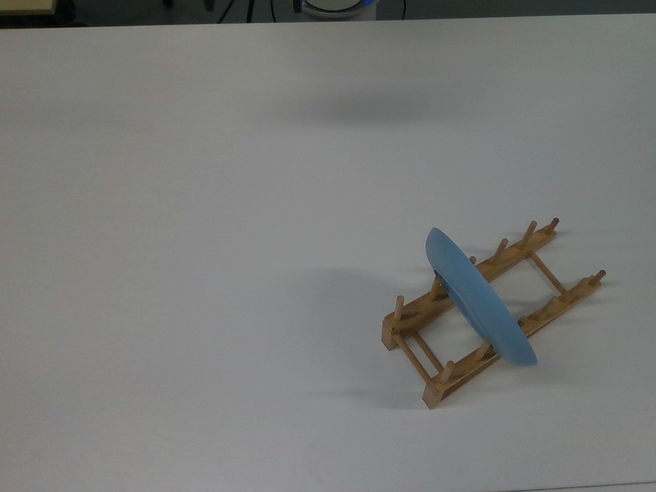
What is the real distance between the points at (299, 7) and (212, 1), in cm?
9.4
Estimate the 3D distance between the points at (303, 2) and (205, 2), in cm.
10.1
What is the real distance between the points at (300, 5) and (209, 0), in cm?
9.4
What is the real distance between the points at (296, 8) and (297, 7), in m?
0.001
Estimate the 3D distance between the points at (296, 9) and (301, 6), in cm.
0.6
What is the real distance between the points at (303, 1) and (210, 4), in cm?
9.7
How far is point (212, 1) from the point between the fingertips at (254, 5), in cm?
4.3
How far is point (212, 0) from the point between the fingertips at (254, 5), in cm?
4.4
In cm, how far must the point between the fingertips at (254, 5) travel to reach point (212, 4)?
4.4
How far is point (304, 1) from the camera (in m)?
0.635
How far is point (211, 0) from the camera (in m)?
0.640
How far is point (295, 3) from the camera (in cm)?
63.2
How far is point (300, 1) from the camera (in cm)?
63.5
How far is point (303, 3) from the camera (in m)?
0.637
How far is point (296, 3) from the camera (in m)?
0.632
